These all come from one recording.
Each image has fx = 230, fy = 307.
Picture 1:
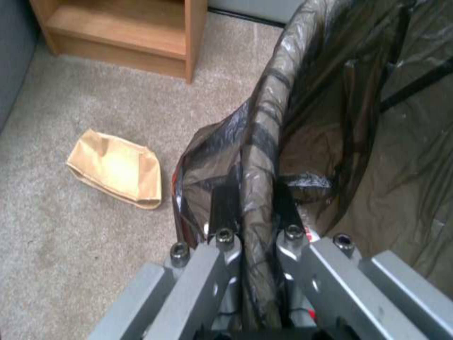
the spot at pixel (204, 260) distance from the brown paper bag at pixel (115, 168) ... 18 inches
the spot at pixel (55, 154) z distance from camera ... 20 inches
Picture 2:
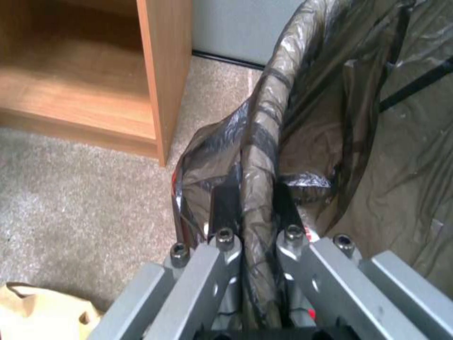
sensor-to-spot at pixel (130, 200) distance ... 19 inches
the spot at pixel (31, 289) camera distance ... 13 inches
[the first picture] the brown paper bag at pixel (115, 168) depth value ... 19 inches
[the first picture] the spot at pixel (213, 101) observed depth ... 26 inches
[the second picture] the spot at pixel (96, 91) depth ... 20 inches
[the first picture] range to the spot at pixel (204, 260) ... 3 inches
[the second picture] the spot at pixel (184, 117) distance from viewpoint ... 23 inches
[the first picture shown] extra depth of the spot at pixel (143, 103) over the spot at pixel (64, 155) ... 4 inches
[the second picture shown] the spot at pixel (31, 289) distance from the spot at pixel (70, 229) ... 5 inches
